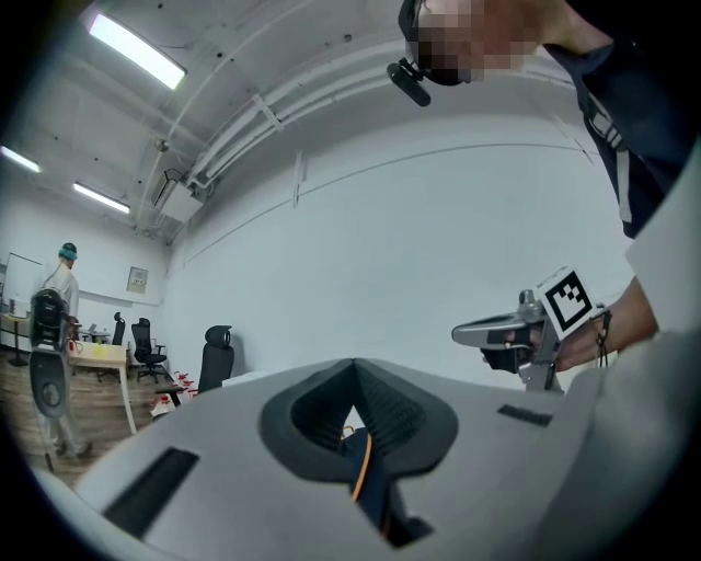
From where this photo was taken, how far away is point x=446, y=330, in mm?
654 millimetres.
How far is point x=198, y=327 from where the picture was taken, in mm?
Around 1532 millimetres.
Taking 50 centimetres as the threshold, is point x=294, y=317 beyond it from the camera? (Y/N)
Y
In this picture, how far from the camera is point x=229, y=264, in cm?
Roughly 143 centimetres.
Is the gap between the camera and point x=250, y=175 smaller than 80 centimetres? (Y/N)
N
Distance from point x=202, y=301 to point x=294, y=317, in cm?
approx 155 centimetres
